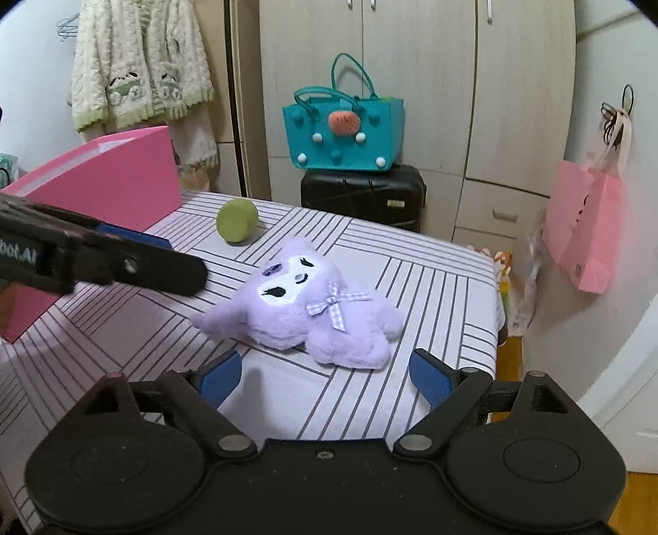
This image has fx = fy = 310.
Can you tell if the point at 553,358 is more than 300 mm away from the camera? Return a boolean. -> true
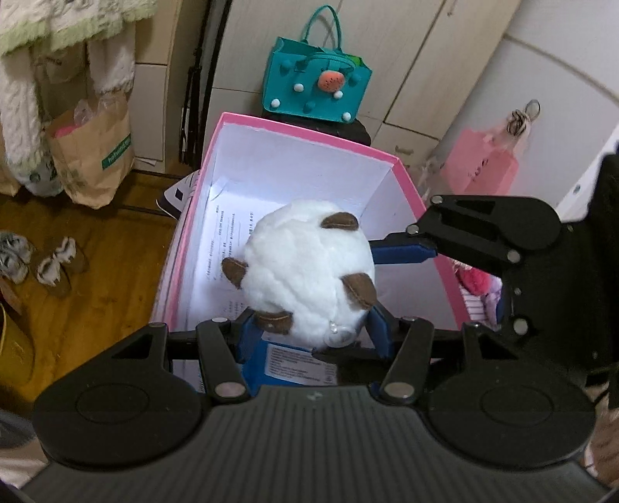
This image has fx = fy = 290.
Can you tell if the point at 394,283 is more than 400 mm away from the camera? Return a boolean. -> false
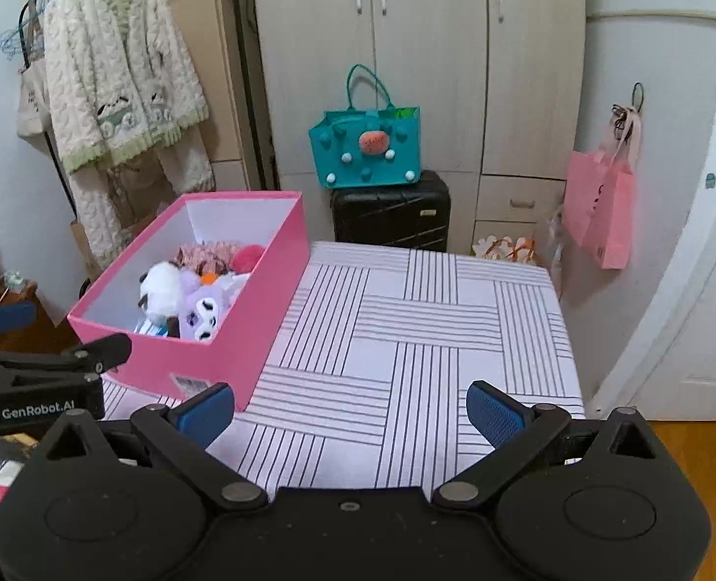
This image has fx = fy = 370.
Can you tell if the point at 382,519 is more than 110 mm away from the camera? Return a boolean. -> false
